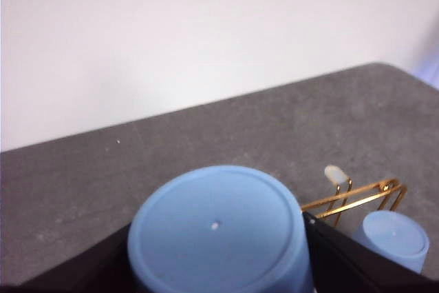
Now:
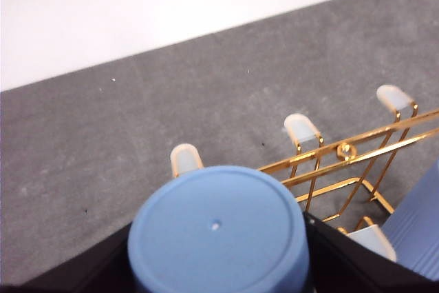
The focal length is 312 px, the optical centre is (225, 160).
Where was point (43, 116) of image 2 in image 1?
[56, 172]
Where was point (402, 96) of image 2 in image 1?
[342, 174]
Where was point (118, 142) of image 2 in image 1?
[123, 196]
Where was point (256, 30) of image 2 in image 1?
[237, 104]
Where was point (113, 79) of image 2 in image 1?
[118, 141]
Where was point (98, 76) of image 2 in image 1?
[105, 138]
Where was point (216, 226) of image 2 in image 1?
moved
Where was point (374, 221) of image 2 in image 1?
hidden
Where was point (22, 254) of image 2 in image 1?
hidden
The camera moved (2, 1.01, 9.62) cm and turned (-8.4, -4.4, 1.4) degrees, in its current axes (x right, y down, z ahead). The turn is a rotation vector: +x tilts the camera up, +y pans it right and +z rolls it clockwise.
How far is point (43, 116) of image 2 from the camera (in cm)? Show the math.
Match in image 1: (56, 172)
Lens distortion: small
With the camera's turn undone = (56, 172) rotated by (8.4, 4.4, -1.4) degrees = (85, 130)
Disparity in x = 85 - 43 = 42 px
Pixels from centre = 85 - 225 = -140 px
Depth = (focal length × move right - pixels from centre × move ahead) / disparity = (312 × 2 - (-140) × 9.62) / 42 = (624 - (-1346.8)) / 42 = 1970.8 / 42 = 46.9 cm
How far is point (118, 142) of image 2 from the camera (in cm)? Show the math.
Match in image 1: (123, 196)
Lens distortion: small
With the camera's turn undone = (123, 196) rotated by (8.4, 4.4, -1.4) degrees = (150, 152)
Disparity in x = 150 - 118 = 32 px
Pixels from centre = 150 - 225 = -75 px
Depth = (focal length × move right - pixels from centre × move ahead) / disparity = (312 × 2 - (-75) × 9.62) / 32 = (624 - (-721.5)) / 32 = 1345.5 / 32 = 42.0 cm
